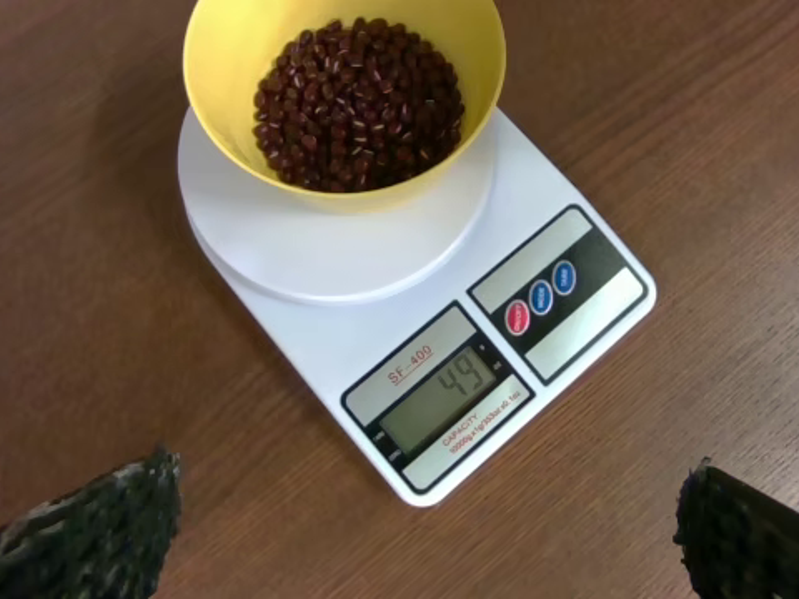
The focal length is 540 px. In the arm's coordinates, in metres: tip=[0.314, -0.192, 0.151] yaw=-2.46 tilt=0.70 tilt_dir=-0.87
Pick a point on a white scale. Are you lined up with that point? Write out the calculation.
White scale: pixel (330, 258)
Going straight down, the gripper lands at: (441, 459)
Error right in the picture ≈ -0.048 m
Error up in the picture ≈ 0.084 m
Picture right, in the arm's axes = (cos(yaw), sin(yaw)) = (cos(-2.46), sin(-2.46)) = (-0.777, -0.630)
Picture up, in the arm's axes = (-sin(yaw), cos(yaw)) = (0.630, -0.777)
Move = error right × picture right + error up × picture up = -0.048 × (-0.777, -0.630) + 0.084 × (0.630, -0.777) = (0.090, -0.035) m
New position = tip + move = (0.314, -0.192) + (0.090, -0.035) = (0.404, -0.227) m
Distance to move = √(0.090² + (-0.035)²) = 0.097 m
Lined up (within 0.02 m)? 0.097 ≥ 0.02, so no
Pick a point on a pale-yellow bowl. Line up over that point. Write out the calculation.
Pale-yellow bowl: pixel (222, 67)
Going straight down, the gripper lands at: (441, 459)
Error right in the picture ≈ -0.088 m
Error up in the picture ≈ 0.152 m
Picture right, in the arm's axes = (cos(yaw), sin(yaw)) = (cos(-2.46), sin(-2.46)) = (-0.777, -0.630)
Picture up, in the arm's axes = (-sin(yaw), cos(yaw)) = (0.630, -0.777)
Move = error right × picture right + error up × picture up = -0.088 × (-0.777, -0.630) + 0.152 × (0.630, -0.777) = (0.164, -0.063) m
New position = tip + move = (0.314, -0.192) + (0.164, -0.063) = (0.478, -0.255) m
Distance to move = √(0.164² + (-0.063)²) = 0.176 m
Lined up before moving (within 0.02 m)? 0.176 ≥ 0.02, so no
